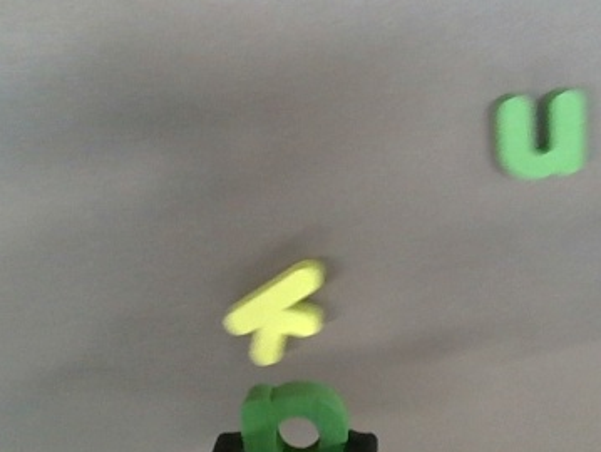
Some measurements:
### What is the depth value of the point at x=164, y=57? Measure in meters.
0.187 m from the camera.

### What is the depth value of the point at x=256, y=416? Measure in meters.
0.152 m from the camera.

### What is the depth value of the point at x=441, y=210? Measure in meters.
0.195 m from the camera.

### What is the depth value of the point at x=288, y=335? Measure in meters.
0.214 m from the camera.

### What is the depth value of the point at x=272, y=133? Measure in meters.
0.192 m from the camera.

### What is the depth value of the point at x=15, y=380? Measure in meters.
0.229 m from the camera.

